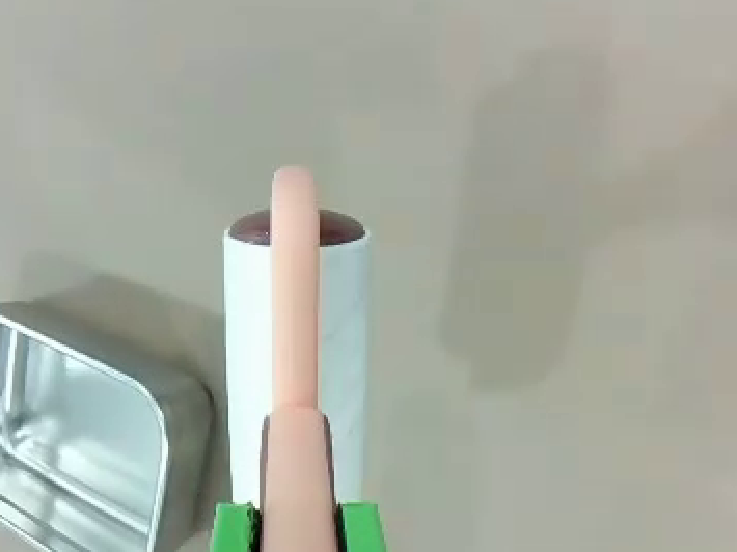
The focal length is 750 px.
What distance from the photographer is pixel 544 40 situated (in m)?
0.317

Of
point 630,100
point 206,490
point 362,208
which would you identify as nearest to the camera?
point 630,100

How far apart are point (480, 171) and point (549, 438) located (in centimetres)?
12.4

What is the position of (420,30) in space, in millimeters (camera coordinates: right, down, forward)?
(25, -115, 338)

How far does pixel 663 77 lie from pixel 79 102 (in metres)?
0.317

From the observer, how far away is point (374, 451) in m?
0.360

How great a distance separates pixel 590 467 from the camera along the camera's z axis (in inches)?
12.70

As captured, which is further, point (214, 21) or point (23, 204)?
point (23, 204)

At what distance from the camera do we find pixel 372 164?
1.156 feet

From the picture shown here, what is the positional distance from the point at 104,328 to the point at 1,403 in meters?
0.107

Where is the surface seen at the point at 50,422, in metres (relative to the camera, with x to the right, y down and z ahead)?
(-0.203, 0.091, 0.445)

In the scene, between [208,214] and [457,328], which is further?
[208,214]

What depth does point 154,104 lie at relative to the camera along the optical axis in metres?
0.396

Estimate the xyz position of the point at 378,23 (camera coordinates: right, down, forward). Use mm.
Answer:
(6, -120, 345)

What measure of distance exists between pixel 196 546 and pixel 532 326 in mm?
232

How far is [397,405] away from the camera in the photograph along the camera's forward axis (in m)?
0.355

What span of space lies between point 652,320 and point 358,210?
14.4 centimetres

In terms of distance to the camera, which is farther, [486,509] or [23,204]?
[23,204]

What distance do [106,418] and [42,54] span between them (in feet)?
0.754

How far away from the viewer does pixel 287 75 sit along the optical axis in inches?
14.36

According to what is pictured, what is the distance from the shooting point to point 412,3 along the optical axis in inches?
13.31

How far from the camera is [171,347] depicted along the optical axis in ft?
1.323

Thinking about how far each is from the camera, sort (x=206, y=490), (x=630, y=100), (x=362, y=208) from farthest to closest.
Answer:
(x=206, y=490) > (x=362, y=208) > (x=630, y=100)
